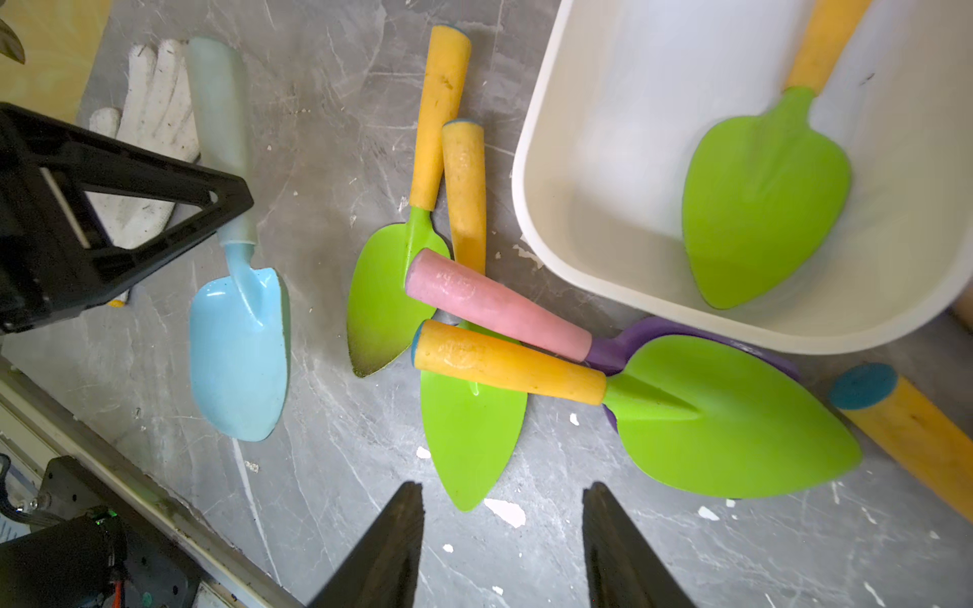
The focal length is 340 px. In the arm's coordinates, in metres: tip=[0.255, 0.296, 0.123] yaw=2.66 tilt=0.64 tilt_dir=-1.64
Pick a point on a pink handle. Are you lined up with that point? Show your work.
Pink handle: pixel (444, 283)
Spot straight below the gripper: (549, 417)
Gap right in the image: about -0.043 m
Gap up in the image: about 0.069 m
Image right, in the arm's axes = (cos(yaw), sin(yaw)) = (cos(2.66), sin(2.66)) = (-0.886, 0.463)
Image up, in the arm's axes = (-sin(yaw), cos(yaw)) = (-0.463, -0.886)
Move = gap right * image right + gap up * image up = -0.043 * (-0.886, 0.463) + 0.069 * (-0.463, -0.886) = (0.006, -0.081) m
Target = tip + move = (0.255, 0.296) + (0.006, -0.081) = (0.261, 0.215) m
Length of the move = sqrt(0.006^2 + (-0.081)^2) = 0.081 m
Lined up (within 0.02 m)? 0.081 >= 0.02, so no
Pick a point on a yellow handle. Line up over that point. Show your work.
Yellow handle: pixel (447, 60)
Spot straight below the gripper: (549, 417)
Gap right in the image: about -0.054 m
Gap up in the image: about 0.200 m
Image right, in the arm's axes = (cos(yaw), sin(yaw)) = (cos(2.66), sin(2.66)) = (-0.886, 0.463)
Image up, in the arm's axes = (-sin(yaw), cos(yaw)) = (-0.463, -0.886)
Move = gap right * image right + gap up * image up = -0.054 * (-0.886, 0.463) + 0.200 * (-0.463, -0.886) = (-0.045, -0.202) m
Target = tip + move = (0.255, 0.296) + (-0.045, -0.202) = (0.210, 0.094) m
Length of the move = sqrt((-0.045)^2 + (-0.202)^2) = 0.207 m
Lined up already (within 0.02 m)? 0.207 >= 0.02, so no
